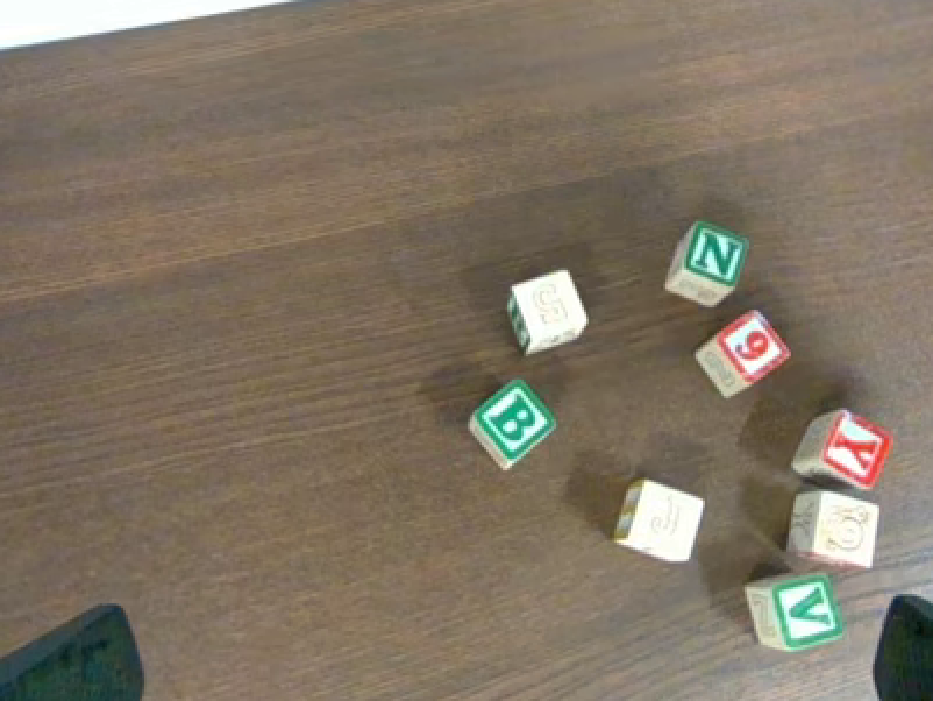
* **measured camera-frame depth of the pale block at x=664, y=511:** 36 cm
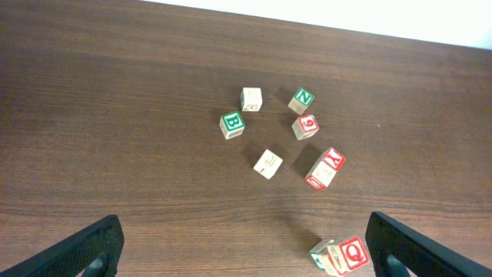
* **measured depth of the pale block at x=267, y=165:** 38 cm
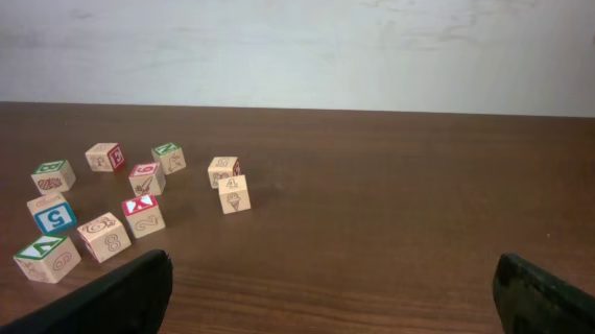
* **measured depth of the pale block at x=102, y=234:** 32 cm
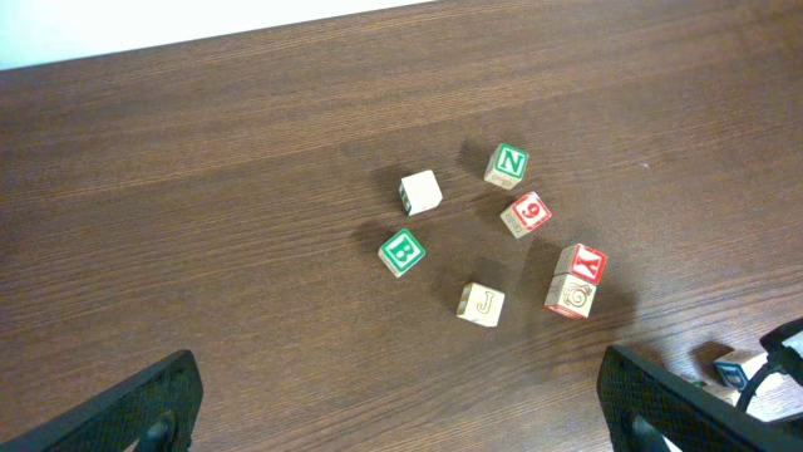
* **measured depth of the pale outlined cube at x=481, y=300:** 36 cm
